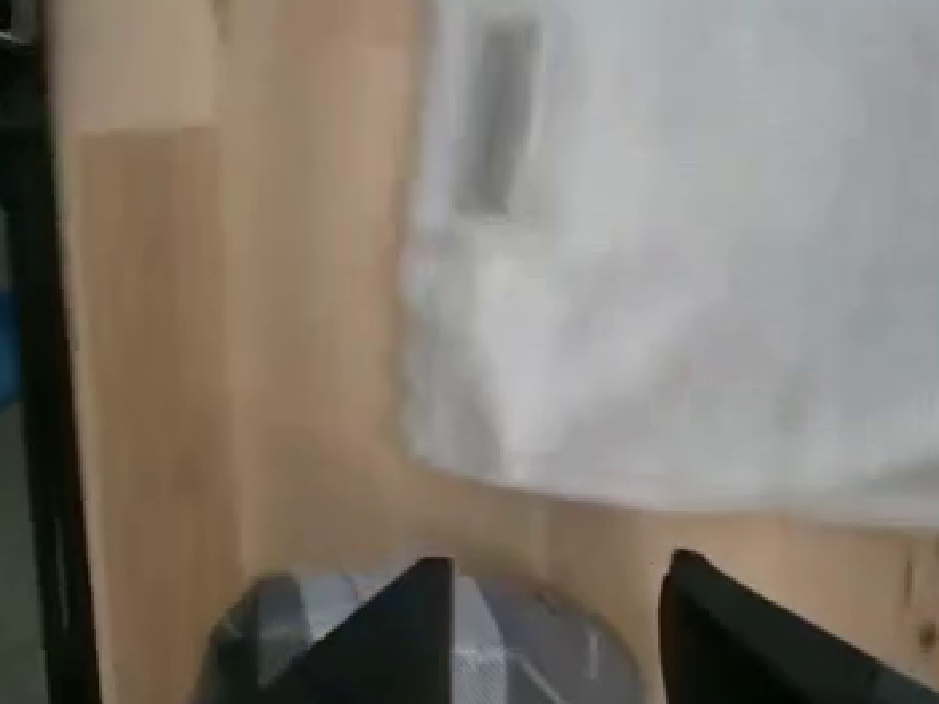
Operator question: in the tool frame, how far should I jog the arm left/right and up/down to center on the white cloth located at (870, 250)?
right 71 mm; up 32 mm
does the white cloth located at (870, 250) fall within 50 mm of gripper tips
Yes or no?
no
